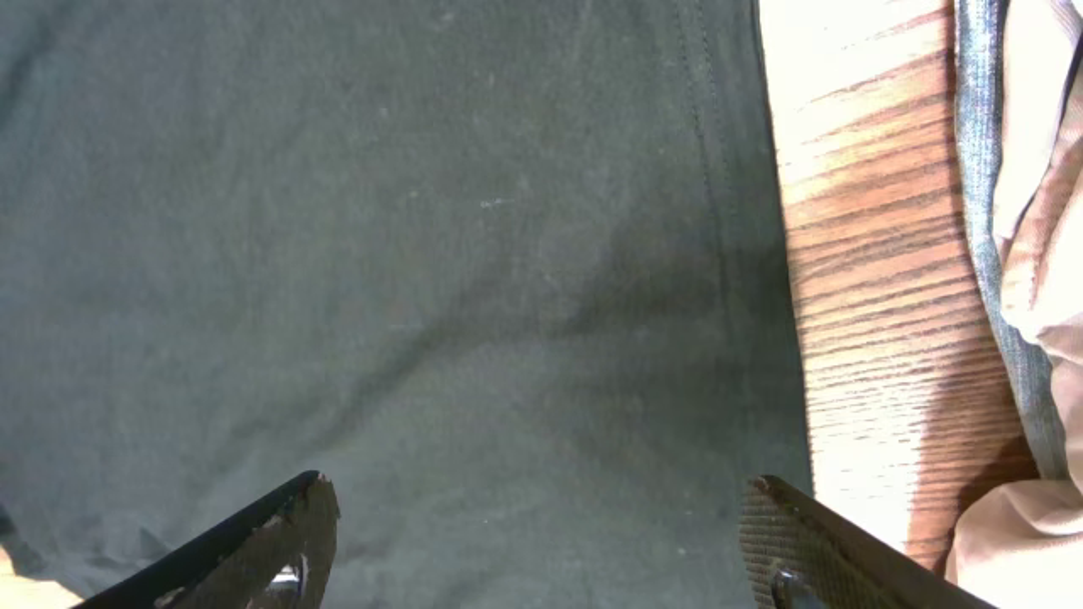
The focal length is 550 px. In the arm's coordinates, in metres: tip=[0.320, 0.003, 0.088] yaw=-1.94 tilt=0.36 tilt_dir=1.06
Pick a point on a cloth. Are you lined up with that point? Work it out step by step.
Cloth: pixel (1017, 550)
Where the gripper would land: (643, 305)
Error right in the picture ≈ 0.097 m
Error up in the picture ≈ -0.032 m
Picture right, in the arm's axes = (cos(yaw), sin(yaw)) = (cos(-1.94), sin(-1.94)) = (-0.361, -0.933)
Picture up, in the arm's axes = (-sin(yaw), cos(yaw)) = (0.933, -0.361)
Move = error right × picture right + error up × picture up = 0.097 × (-0.361, -0.933) + (-0.032) × (0.933, -0.361) = (-0.065, -0.079) m
Target = tip + move = (0.320, 0.003) + (-0.065, -0.079) = (0.255, -0.076) m
Length of the move = √((-0.065)² + (-0.079)²) = 0.102 m
Lined up (within 0.02 m)? 0.102 ≥ 0.02, so no
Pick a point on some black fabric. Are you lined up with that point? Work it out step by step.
Black fabric: pixel (393, 251)
Where the gripper would land: (643, 305)
Error right in the picture ≈ -0.097 m
Error up in the picture ≈ 0.007 m
Picture right, in the arm's axes = (cos(yaw), sin(yaw)) = (cos(-1.94), sin(-1.94)) = (-0.361, -0.933)
Picture up, in the arm's axes = (-sin(yaw), cos(yaw)) = (0.933, -0.361)
Move = error right × picture right + error up × picture up = -0.097 × (-0.361, -0.933) + 0.007 × (0.933, -0.361) = (0.042, 0.088) m
Target = tip + move = (0.320, 0.003) + (0.042, 0.088) = (0.362, 0.091) m
Length of the move = √(0.042² + 0.088²) = 0.098 m
Lined up (within 0.02 m)? 0.098 ≥ 0.02, so no
